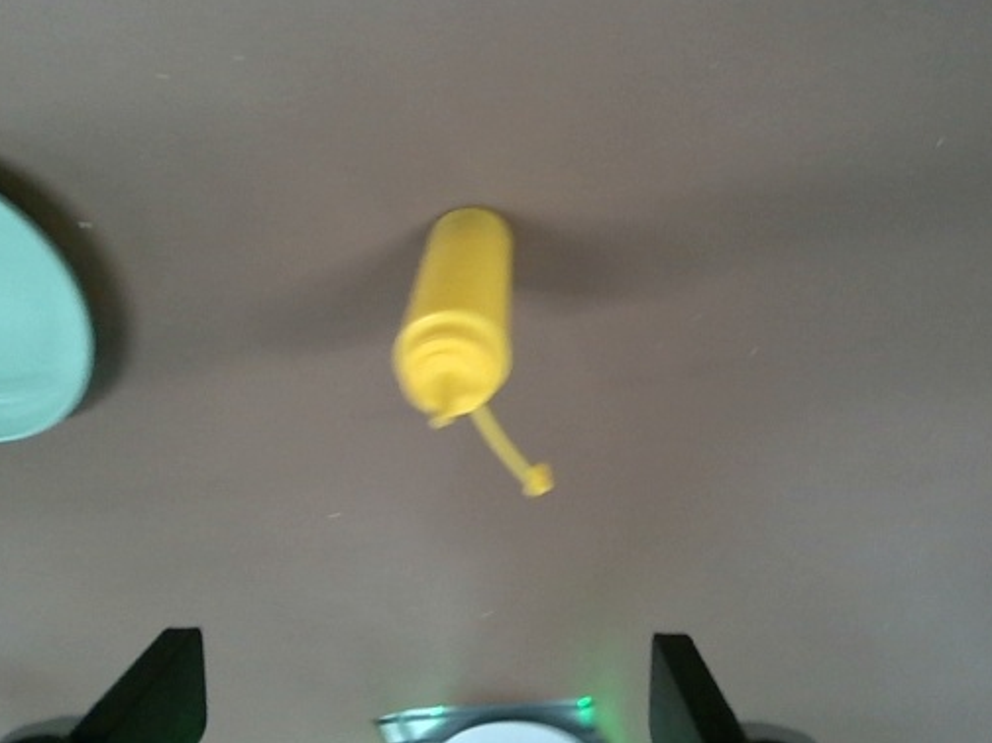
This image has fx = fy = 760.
Looking down the gripper's axis, the fingertips are behind the yellow squeeze bottle at (452, 348) by 15 centimeters.
In the tool frame, the yellow squeeze bottle at (452, 348)'s up/down displacement from the approach line is 5 centimeters up.
